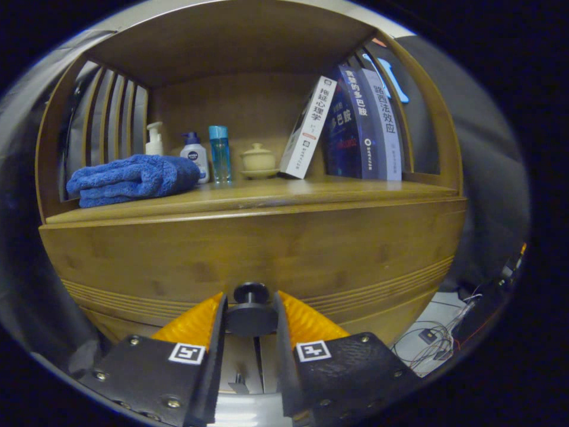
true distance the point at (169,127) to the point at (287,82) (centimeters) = 37
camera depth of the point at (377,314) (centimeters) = 18
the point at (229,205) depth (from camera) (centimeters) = 13
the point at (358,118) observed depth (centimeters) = 29
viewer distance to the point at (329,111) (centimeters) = 38
